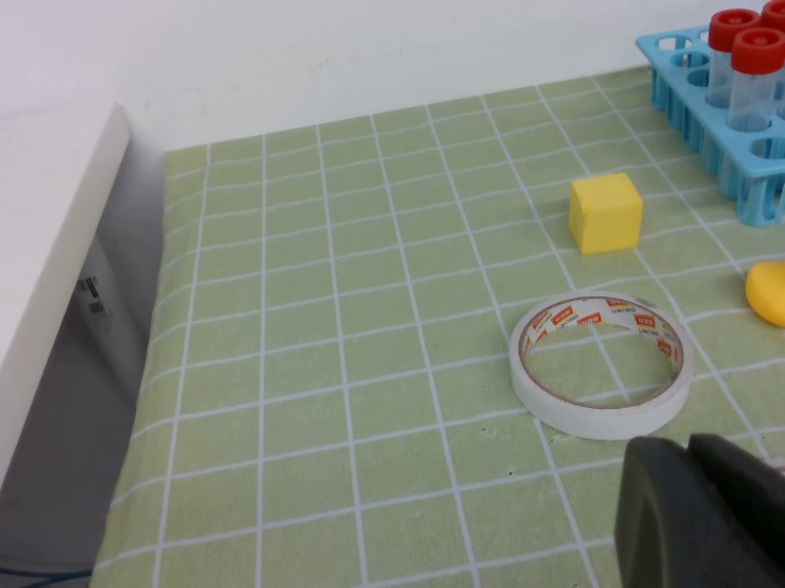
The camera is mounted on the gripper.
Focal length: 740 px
What does the tape roll measure across? Roughly is fine. Use a full sentence.
Measured across, the tape roll comes to 93 mm.
